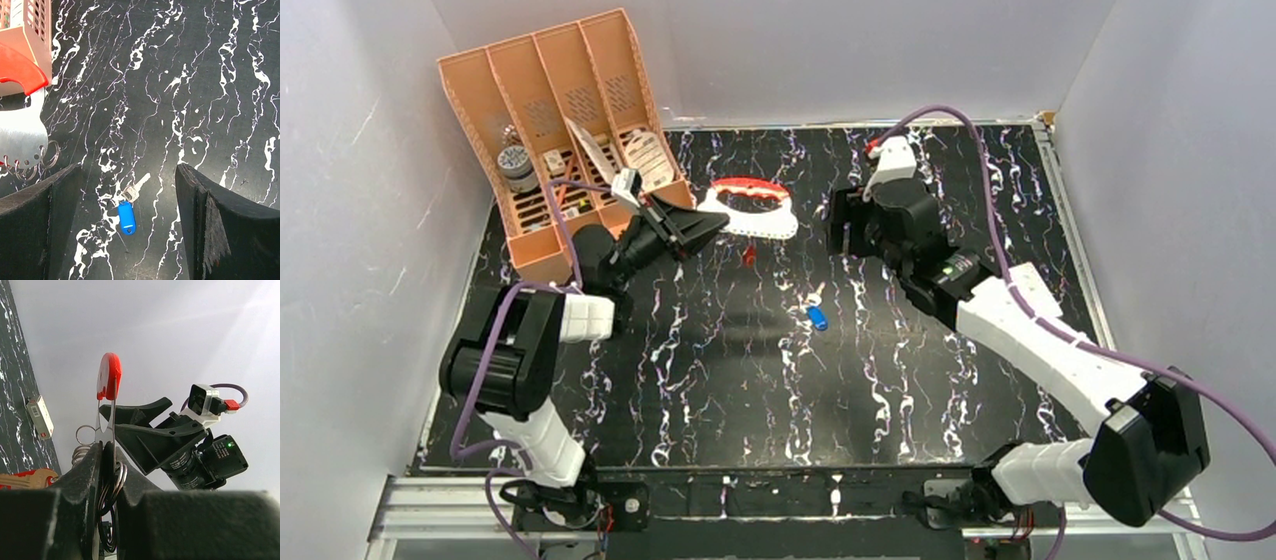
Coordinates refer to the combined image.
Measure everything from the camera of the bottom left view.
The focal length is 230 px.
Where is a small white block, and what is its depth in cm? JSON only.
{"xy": [39, 417], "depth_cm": 62.2}
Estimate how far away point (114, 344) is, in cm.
75.7
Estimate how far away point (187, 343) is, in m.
0.753
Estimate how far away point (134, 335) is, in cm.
75.1
